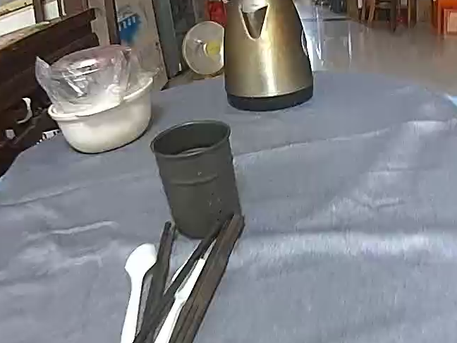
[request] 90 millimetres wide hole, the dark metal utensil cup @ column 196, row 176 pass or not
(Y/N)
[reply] Y.
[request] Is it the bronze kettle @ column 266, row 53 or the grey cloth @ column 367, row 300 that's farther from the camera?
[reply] The bronze kettle.
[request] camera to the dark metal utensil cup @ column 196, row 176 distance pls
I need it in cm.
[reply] 39.8 centimetres.
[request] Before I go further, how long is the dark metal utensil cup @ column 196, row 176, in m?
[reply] 0.114 metres.
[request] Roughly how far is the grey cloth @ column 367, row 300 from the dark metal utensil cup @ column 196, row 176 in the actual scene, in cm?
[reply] 19.0 centimetres.
